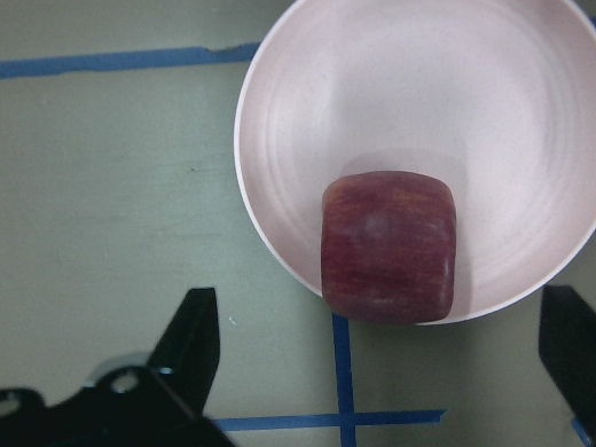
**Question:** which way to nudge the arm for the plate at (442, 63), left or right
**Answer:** right

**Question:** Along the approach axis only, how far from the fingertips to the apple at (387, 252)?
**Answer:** ~7.4 cm

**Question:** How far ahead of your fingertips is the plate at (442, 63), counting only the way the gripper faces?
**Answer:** ~14.3 cm

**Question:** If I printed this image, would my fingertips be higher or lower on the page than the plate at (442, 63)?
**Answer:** lower

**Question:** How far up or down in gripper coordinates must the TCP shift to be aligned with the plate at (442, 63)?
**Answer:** up 6.8 cm

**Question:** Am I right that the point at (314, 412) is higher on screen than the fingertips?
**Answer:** no

